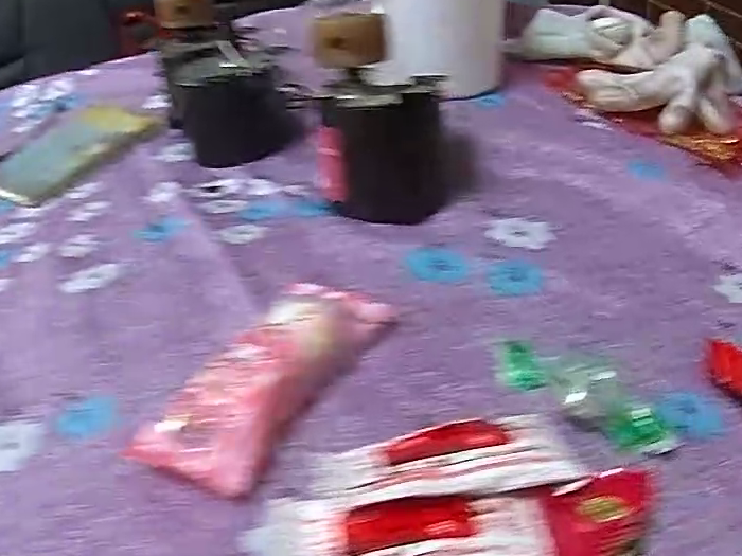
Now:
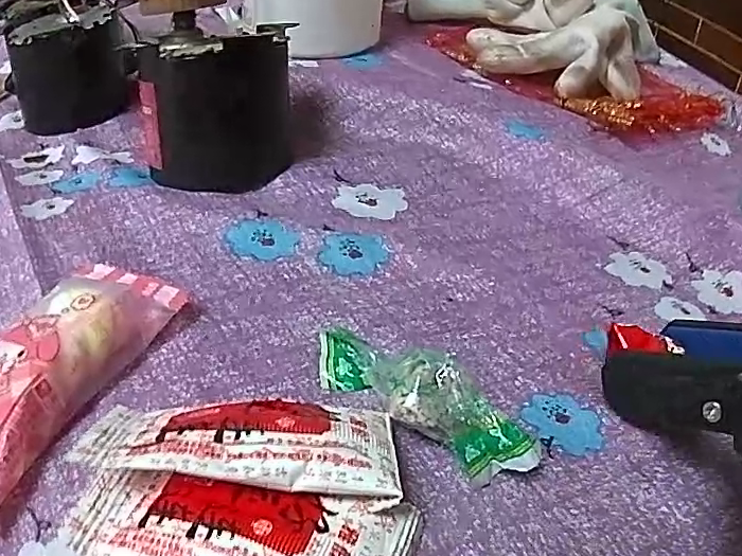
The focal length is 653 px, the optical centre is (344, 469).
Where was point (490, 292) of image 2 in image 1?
[627, 310]
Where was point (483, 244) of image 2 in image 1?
[618, 269]
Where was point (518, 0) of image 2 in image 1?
[619, 39]
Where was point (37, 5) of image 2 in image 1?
[191, 48]
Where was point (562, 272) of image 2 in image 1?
[681, 293]
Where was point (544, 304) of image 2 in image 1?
[669, 319]
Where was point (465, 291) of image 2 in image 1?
[608, 309]
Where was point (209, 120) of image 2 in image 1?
[386, 162]
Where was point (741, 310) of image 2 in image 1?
out of view
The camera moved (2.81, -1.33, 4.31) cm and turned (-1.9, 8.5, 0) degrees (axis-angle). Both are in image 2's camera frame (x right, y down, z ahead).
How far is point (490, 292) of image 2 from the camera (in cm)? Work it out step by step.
In image 1: (627, 310)
Lens distortion: too large to triangulate
Depth: about 20.4 cm
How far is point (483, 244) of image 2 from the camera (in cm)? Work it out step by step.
In image 1: (618, 269)
Lens distortion: too large to triangulate
Depth: about 22.0 cm
